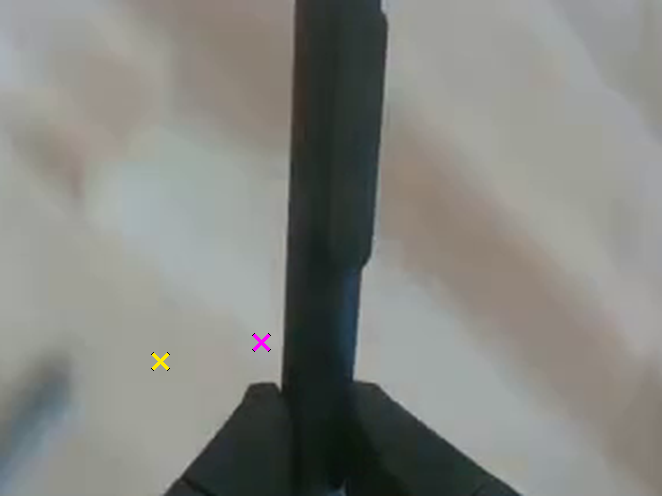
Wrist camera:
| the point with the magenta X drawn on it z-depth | 7.9 inches |
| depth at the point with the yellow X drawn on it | 7.2 inches |
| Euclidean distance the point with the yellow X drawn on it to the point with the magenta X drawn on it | 1.1 inches |
